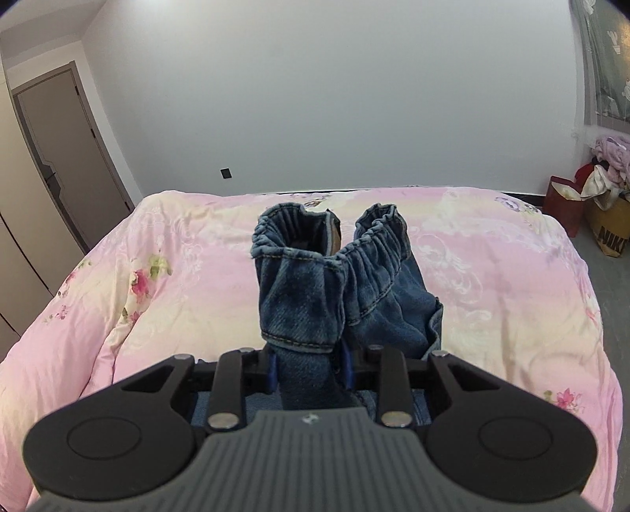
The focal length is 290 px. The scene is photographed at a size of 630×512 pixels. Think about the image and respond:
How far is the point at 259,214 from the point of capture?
0.769m

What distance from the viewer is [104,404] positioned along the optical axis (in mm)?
52

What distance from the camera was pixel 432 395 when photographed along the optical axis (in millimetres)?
75

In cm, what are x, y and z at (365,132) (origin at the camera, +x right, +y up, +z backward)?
(31.5, 77.8, -159.0)

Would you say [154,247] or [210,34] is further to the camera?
[210,34]

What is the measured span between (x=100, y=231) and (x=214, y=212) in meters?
2.403

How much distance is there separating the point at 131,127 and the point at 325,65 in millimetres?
1987

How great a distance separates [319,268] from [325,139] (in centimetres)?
179.1

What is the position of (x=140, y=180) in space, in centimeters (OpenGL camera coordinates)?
(-183.5, 90.3, -266.1)

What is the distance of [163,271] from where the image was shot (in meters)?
0.710

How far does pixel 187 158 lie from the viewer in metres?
2.222

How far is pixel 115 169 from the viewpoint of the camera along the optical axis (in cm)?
244.6

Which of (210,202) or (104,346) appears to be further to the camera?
(210,202)

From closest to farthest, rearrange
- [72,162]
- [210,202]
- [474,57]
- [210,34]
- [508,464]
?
[508,464], [210,202], [474,57], [210,34], [72,162]

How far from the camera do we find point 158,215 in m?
0.791

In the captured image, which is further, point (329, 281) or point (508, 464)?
point (329, 281)

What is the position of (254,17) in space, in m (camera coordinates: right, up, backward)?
(-0.341, 1.459, -1.245)

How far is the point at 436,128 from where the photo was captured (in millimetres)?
1403

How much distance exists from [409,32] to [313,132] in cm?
87.1

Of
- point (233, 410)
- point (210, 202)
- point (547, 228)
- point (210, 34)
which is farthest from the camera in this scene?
point (210, 34)

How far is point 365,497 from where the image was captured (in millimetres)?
36

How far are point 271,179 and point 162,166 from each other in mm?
1187

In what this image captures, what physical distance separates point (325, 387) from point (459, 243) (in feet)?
1.661
